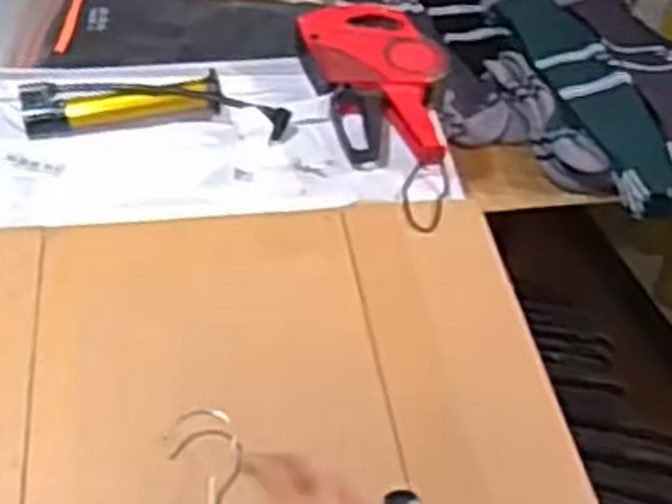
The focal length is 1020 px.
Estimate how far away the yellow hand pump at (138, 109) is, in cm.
97.8
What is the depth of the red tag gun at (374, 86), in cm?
98.8
